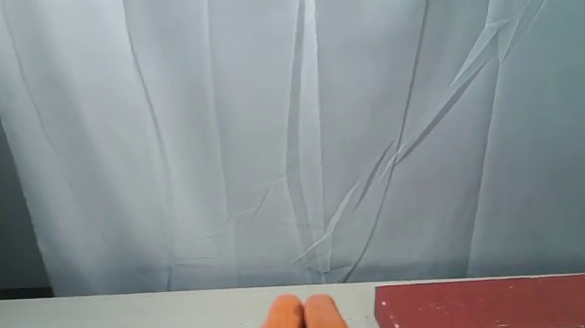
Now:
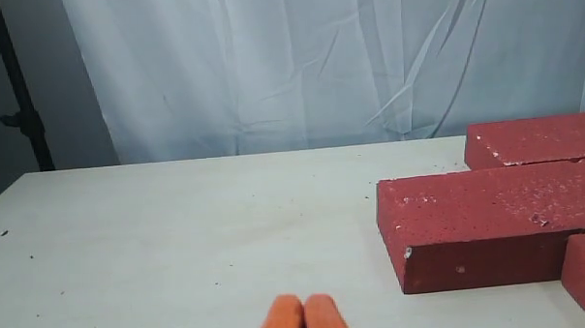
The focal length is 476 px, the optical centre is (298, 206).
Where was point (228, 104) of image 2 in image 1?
[163, 241]
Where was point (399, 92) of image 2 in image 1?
[320, 239]
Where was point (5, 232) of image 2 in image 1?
out of view
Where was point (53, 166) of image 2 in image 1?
out of view
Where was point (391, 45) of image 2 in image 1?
[315, 203]
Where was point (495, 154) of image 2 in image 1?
[396, 326]
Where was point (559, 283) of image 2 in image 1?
out of view
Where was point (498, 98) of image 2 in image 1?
[403, 248]
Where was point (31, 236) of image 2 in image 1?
out of view
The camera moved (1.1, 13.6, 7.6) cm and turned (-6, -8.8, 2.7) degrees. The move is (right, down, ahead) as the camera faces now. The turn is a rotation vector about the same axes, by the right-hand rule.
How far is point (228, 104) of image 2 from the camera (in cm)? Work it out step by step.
Match in image 1: (163, 241)
Lens distortion: small
Without the rotation = (163, 241) rotated by (6, 8.8, -2.7) degrees = (240, 195)
Shift in y = 195 − 104 = 91 px
Pixels from centre = 195 − 206 = -11 px
Depth = (focal length × move down − pixels from centre × move ahead) / shift = (476 × 13.6 − (-11) × 7.6) / 91 = (6473.6 − (-83.6)) / 91 = 6557.2 / 91 = 72.1 cm
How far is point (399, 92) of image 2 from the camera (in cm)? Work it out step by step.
Match in image 1: (320, 239)
Lens distortion: small
Without the rotation = (320, 239) rotated by (6, 8.8, -2.7) degrees = (395, 186)
Shift in y = 186 − 92 = 94 px
Pixels from centre = 186 − 206 = -20 px
Depth = (focal length × move down − pixels from centre × move ahead) / shift = (476 × 13.6 − (-20) × 7.6) / 94 = (6473.6 − (-152)) / 94 = 6625.6 / 94 = 70.5 cm
